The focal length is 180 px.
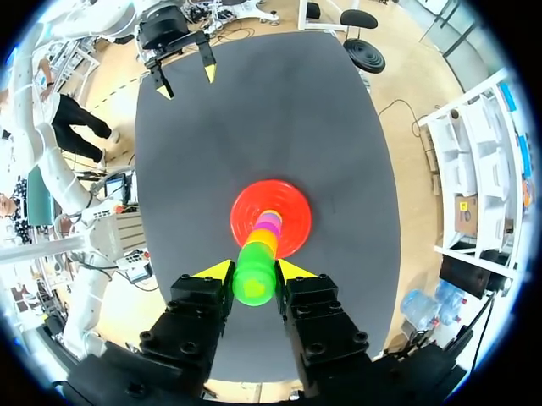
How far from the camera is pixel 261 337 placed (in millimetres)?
378

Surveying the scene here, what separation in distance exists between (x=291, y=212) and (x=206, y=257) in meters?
0.23

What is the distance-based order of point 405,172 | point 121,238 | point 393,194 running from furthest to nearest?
point 405,172 → point 121,238 → point 393,194

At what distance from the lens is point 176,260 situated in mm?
409

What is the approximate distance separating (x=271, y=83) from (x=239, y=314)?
0.59 metres

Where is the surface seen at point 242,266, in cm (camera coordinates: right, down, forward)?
(-1.0, 3.9, 9.6)

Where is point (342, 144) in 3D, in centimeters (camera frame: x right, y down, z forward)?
(18.6, -12.2, 36.6)

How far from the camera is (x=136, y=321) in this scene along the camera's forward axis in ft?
4.12

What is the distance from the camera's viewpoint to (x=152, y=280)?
1.13 metres

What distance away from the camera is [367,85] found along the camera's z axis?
1.04 metres

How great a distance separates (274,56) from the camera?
382mm

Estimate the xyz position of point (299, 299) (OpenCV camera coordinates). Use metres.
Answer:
(0.018, 0.049, 0.074)

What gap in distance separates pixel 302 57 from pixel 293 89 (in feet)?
0.42

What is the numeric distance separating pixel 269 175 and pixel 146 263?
0.56 metres

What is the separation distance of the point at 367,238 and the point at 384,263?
95 millimetres

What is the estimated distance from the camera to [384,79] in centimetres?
101.6

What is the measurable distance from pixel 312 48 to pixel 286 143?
328 millimetres

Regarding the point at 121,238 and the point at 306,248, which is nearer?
the point at 306,248

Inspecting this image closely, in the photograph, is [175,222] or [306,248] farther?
[175,222]

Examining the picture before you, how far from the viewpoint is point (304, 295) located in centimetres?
7.4

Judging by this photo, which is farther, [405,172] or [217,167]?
[405,172]

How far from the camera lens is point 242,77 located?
15.43 inches

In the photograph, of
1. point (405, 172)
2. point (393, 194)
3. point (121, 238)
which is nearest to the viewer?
point (393, 194)
